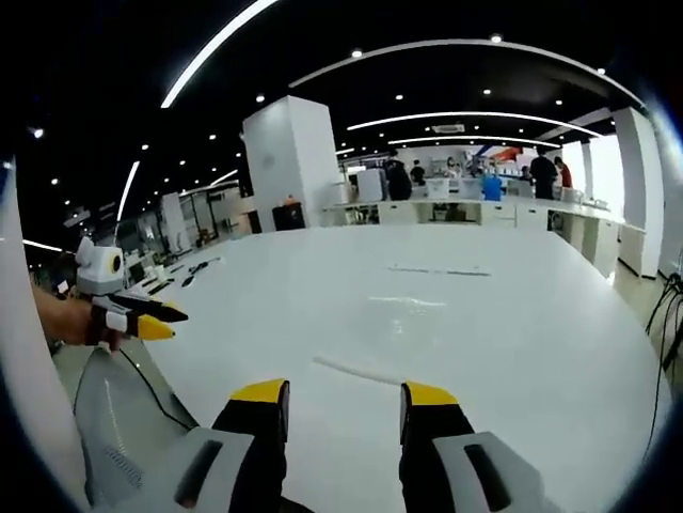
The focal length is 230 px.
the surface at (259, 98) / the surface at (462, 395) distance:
3.65 meters
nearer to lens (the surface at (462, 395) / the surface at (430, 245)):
The surface at (462, 395)
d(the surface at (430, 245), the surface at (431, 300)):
0.39 meters
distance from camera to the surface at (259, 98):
2.32 meters
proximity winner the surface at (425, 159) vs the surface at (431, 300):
The surface at (431, 300)
